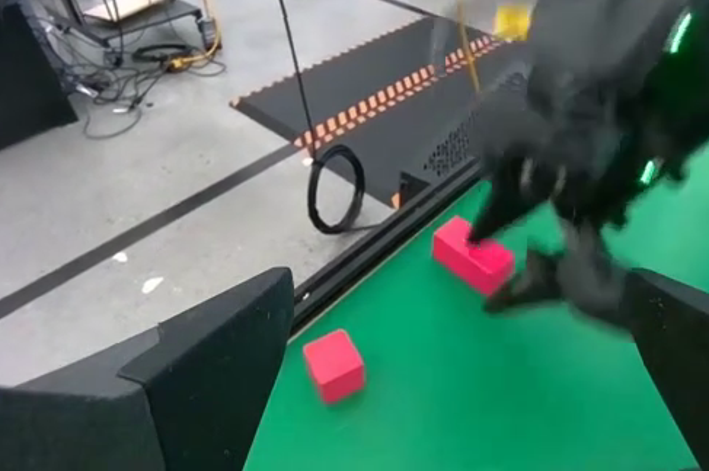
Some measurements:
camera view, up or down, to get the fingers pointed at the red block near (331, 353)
down
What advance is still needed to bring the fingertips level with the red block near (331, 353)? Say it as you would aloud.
sixteen centimetres
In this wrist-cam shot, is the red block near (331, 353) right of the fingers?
no
